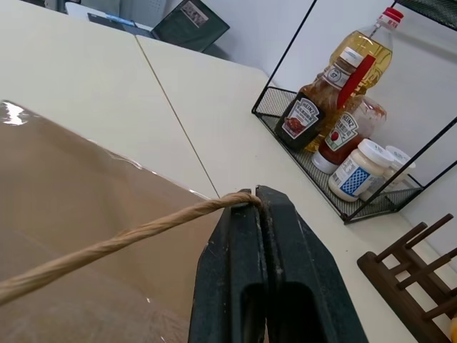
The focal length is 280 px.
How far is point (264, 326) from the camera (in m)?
0.063
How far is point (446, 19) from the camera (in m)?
0.434
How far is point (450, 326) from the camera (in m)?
0.306
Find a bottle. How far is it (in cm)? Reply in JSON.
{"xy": [300, 123], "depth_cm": 50.0}
